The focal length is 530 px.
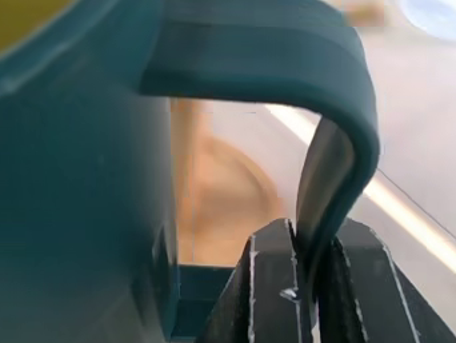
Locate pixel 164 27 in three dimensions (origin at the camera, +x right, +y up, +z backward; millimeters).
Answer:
(-7, 17, -63)

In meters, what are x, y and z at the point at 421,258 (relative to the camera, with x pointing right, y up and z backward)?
(0.111, -0.050, -0.298)

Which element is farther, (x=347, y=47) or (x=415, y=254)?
(x=415, y=254)

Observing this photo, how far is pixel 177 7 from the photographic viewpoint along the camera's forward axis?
66 mm

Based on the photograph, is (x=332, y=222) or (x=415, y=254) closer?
(x=332, y=222)

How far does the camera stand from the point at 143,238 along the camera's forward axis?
0.259 feet

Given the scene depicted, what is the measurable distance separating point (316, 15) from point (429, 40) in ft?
1.35

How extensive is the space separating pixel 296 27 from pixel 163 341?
0.07 metres

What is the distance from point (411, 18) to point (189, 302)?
40.8cm

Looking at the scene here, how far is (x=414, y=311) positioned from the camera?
66mm

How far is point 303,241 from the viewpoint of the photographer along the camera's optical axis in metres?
0.08

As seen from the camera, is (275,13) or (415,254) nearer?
(275,13)

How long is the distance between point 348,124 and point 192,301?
65 mm

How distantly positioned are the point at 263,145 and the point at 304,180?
0.26 m

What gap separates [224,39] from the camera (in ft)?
0.20

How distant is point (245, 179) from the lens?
30.9 centimetres

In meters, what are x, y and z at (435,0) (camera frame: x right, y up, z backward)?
(0.172, 0.142, -0.428)

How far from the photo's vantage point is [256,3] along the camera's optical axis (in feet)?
0.22

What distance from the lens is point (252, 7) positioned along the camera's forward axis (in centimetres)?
6.6

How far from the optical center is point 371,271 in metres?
0.07
